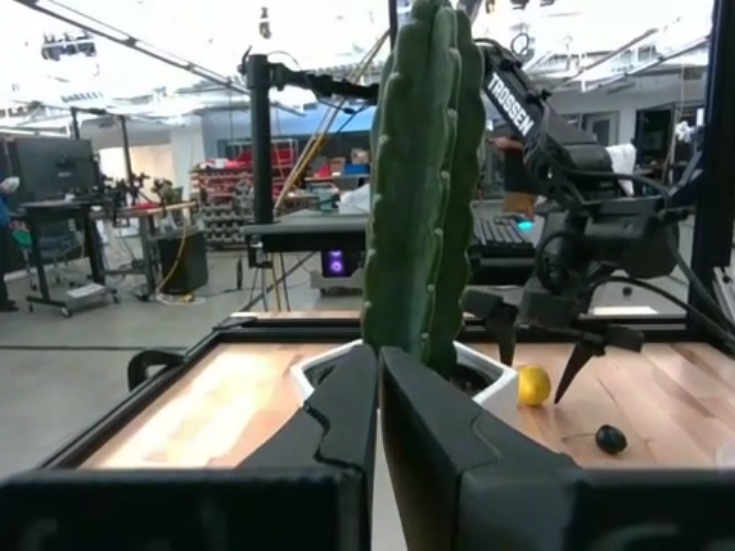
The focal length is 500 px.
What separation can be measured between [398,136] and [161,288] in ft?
15.832

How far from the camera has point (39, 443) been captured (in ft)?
7.477

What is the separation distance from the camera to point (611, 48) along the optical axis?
4.933m

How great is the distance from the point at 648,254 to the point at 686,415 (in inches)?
8.39

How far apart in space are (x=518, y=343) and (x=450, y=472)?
0.796m

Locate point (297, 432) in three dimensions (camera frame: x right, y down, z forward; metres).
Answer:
(-0.009, 0.021, 0.065)

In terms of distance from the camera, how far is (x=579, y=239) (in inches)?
20.55

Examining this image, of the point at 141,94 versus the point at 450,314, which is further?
the point at 141,94

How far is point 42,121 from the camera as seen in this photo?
16.769ft

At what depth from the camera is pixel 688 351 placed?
754 millimetres

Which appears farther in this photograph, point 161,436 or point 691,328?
point 691,328

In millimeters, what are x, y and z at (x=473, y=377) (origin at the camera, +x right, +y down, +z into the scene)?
(73, 71, 351)

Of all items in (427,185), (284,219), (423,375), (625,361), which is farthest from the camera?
(284,219)

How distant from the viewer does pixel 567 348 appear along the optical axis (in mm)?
789

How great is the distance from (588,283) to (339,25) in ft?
16.618

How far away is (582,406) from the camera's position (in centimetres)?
60.0

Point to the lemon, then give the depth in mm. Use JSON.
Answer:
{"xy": [535, 387], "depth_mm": 601}

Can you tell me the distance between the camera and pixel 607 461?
0.489 metres
